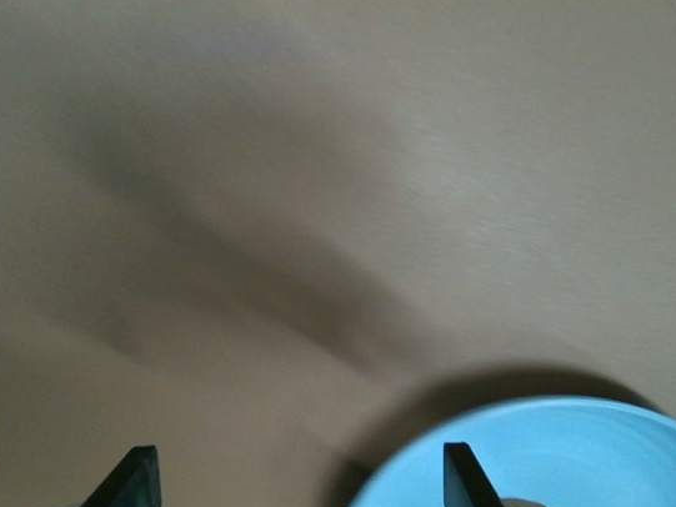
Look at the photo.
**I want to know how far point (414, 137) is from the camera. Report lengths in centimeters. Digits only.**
19.7

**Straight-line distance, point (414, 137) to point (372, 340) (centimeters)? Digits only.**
8.8

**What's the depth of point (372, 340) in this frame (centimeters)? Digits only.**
21.3

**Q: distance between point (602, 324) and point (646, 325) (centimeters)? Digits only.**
1.9

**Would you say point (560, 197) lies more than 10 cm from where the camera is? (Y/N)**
Y

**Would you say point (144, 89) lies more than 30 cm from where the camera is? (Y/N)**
N

